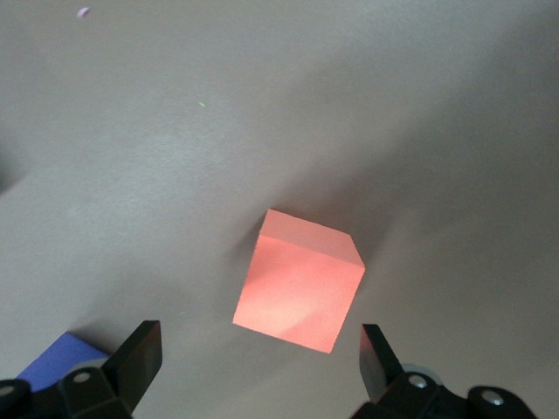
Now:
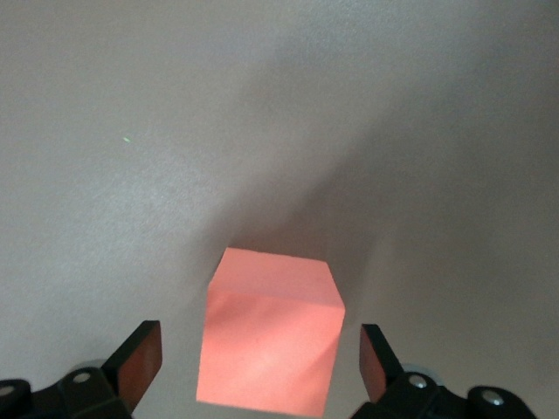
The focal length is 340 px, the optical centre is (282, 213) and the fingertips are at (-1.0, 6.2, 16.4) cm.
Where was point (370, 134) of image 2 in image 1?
[407, 133]
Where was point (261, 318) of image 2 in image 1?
[293, 264]
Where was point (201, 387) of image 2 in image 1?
[238, 312]
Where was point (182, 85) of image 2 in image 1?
[256, 65]
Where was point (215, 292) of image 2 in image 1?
[259, 237]
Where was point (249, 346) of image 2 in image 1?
[280, 286]
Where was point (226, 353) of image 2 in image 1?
[261, 288]
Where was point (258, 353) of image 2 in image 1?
[287, 292]
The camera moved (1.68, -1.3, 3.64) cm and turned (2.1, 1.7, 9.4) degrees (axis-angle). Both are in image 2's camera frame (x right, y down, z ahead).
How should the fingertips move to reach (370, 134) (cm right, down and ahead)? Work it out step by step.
In image 1: (407, 133)
Lens distortion: small, but the point shifts too little to triangulate reliably
Estimated depth ~ 19.5 cm
Right of the camera = (x - centre x) * depth / focal length = (370 - 282) * 19.5 / 340 = 5.0 cm
Down from the camera = (y - centre y) * depth / focal length = (134 - 213) * 19.5 / 340 = -4.5 cm
From the fingertips = (right, down, depth) - fingertips = (5.0, -4.5, 19.5) - (-1.0, 6.2, 16.4) = (6.0, -10.7, 3.1) cm
Between the fingers? no
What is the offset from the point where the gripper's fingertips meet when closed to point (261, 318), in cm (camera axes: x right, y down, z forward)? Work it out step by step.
In image 1: (293, 264)
Lens distortion: small
Corrected for the turn = (293, 264) rotated by (-2.1, -1.7, -9.4) degrees = (292, 275)
Shift in y = 275 - 318 = -43 px
Pixels from centre = 275 - 213 = 62 px
Depth = (focal length * move down - pixels from centre * move ahead) / shift = (340 * (-1.3) - 62 * 3.64) / (-43) = (-442 - 225.68) / (-43) = -667.68 / (-43) = 15.5 cm
Right of the camera = (x - centre x) * depth / focal length = (261 - 282) * 15.5 / 340 = -1.0 cm
Down from the camera = (y - centre y) * depth / focal length = (318 - 213) * 15.5 / 340 = 4.8 cm
From the fingertips = (right, down, depth) - fingertips = (-1.0, 4.8, 15.5) - (-1.0, 6.2, 16.4) = (0.0, -1.4, -0.9) cm
Between the fingers? maybe
